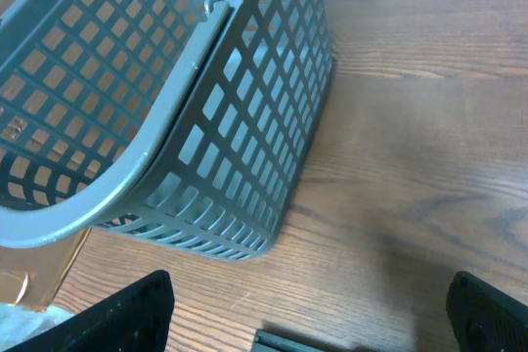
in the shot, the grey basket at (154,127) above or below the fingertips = above
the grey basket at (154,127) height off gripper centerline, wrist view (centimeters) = 2.3 up
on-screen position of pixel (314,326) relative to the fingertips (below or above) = below
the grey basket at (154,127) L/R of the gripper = left
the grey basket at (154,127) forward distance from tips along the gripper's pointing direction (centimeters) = 8.7
